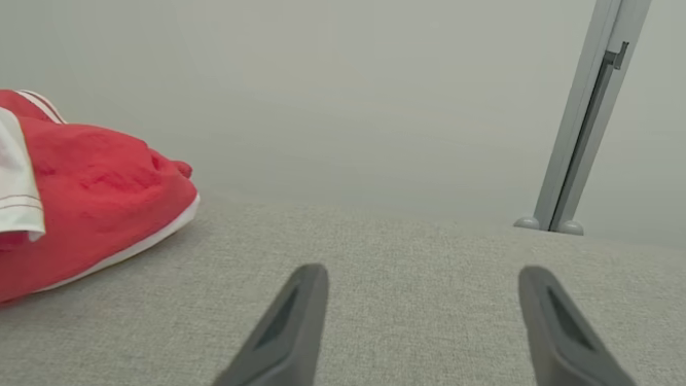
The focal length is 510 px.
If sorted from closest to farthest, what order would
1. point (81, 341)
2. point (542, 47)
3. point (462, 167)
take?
1. point (81, 341)
2. point (542, 47)
3. point (462, 167)

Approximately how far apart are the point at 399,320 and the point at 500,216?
18.85 inches

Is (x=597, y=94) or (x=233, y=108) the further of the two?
(x=233, y=108)

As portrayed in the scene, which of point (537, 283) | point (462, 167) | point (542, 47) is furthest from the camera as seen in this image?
point (462, 167)

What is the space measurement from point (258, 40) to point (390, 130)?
0.20 meters

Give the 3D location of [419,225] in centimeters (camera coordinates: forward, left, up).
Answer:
(42.3, -6.4, -2.8)

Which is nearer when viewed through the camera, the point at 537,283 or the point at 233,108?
the point at 537,283

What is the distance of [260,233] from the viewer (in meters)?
0.39

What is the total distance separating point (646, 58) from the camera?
0.61 m

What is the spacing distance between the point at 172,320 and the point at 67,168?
0.371 feet

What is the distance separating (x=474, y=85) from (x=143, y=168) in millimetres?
453

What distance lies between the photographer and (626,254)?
0.40 m

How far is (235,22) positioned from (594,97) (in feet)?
1.56

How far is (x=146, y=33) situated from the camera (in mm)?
706

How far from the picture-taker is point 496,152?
2.260ft

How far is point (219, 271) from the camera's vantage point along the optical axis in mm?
335

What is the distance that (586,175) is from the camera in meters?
0.69

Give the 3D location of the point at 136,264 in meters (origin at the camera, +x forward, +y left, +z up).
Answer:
(0.340, 0.128, -0.046)

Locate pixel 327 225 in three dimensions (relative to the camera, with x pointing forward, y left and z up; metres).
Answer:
(0.410, 0.012, -0.027)

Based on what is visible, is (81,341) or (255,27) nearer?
(81,341)

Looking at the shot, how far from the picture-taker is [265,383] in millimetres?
76

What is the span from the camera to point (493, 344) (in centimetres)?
27.4

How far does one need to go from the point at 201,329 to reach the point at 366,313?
0.297 ft
